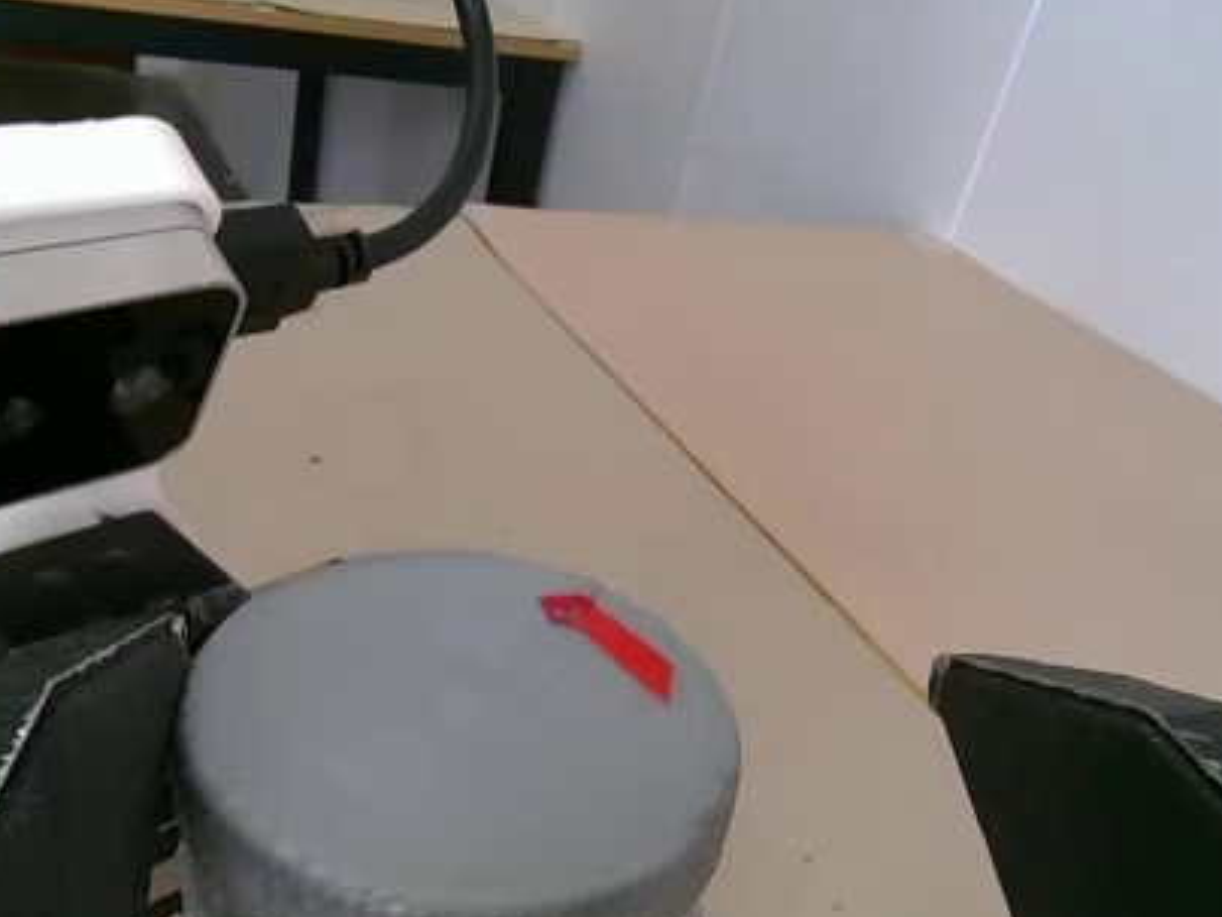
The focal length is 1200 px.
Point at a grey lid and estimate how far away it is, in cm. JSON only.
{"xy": [461, 724], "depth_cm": 9.6}
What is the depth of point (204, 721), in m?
0.096
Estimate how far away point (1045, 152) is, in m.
0.786
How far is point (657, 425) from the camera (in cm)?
54.3
